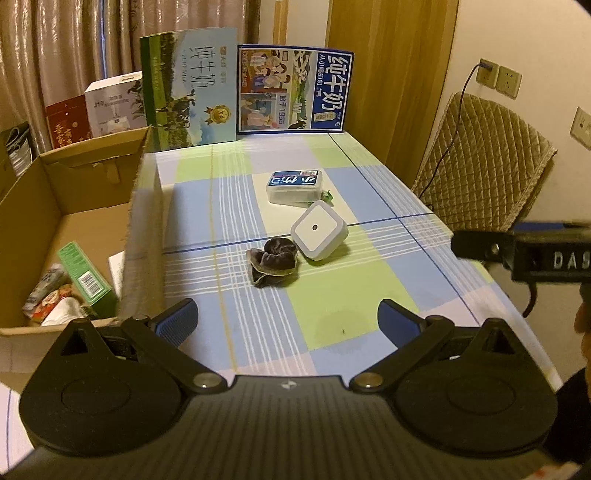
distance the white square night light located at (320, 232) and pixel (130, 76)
0.512 metres
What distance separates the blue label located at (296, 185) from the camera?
0.419 metres
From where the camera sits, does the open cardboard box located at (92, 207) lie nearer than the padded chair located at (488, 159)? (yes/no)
yes
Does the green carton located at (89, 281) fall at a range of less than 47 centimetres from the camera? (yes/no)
yes
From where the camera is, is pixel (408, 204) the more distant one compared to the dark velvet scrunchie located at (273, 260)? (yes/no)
yes
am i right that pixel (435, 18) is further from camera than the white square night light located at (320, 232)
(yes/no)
yes
